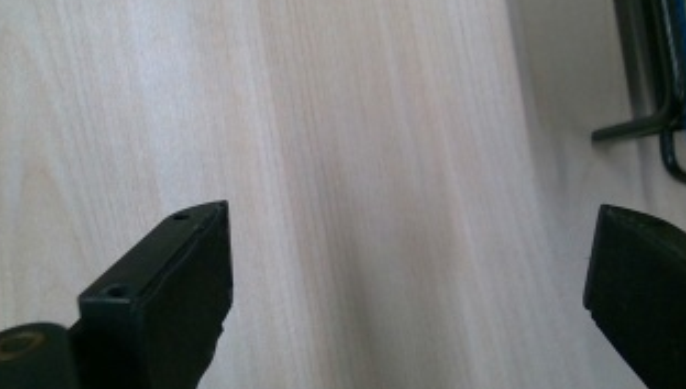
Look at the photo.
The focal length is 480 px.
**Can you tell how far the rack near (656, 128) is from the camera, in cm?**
11.7 cm.

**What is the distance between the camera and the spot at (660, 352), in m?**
0.070 m.

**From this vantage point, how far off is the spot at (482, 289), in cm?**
15.4 cm.

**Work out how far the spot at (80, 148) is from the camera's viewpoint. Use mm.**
154 mm.

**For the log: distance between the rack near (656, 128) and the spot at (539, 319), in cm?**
7.0 cm.

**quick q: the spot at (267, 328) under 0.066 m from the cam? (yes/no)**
No.

